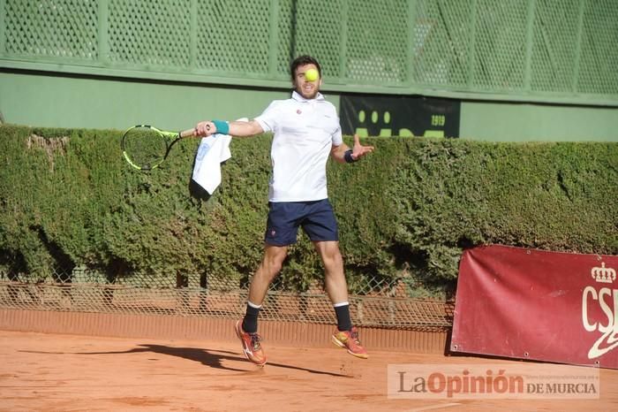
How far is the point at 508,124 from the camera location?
3058 centimetres

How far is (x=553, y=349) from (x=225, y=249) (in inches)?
128

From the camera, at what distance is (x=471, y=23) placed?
29812 mm

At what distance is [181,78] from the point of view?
82.9 ft

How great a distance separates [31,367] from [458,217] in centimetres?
449

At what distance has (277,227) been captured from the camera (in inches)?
582

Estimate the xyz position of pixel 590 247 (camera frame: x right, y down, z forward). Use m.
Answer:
(2.47, 0.37, 17.64)

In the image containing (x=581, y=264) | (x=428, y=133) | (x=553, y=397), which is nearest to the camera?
(x=553, y=397)

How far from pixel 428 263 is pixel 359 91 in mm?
9748

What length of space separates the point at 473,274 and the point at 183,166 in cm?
288

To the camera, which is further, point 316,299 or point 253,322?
point 316,299

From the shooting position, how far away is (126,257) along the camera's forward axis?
18516 millimetres

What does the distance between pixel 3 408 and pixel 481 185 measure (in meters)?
6.74

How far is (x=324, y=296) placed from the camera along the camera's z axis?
1847cm

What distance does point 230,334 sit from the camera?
18.7 meters

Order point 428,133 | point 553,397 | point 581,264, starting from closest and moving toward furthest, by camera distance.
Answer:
1. point 553,397
2. point 581,264
3. point 428,133

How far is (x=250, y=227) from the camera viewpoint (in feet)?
60.3

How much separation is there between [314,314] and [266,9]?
8853mm

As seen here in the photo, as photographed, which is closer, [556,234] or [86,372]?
[86,372]

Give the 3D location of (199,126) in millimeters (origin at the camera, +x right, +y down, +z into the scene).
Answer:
(-750, -539, 13711)

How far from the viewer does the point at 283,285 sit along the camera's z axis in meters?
18.6

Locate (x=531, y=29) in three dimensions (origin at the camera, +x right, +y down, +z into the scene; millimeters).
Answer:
(3421, -2703, 30828)

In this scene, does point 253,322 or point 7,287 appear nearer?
point 253,322
